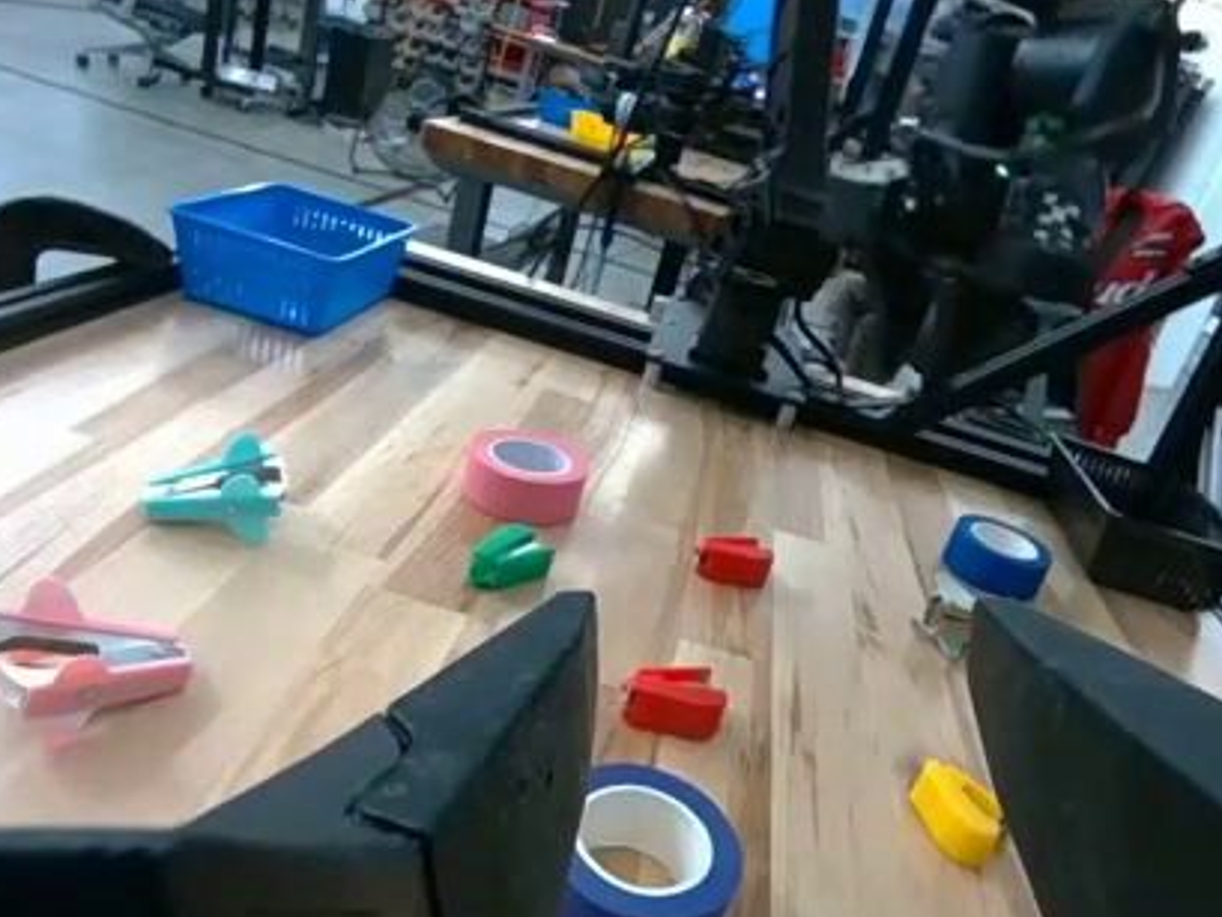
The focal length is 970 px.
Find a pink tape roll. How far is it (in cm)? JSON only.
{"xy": [524, 482], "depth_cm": 49.6}
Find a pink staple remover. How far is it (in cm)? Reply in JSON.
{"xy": [79, 664], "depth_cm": 30.3}
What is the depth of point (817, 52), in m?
0.681
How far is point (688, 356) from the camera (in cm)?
78.3
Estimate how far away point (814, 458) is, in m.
0.742
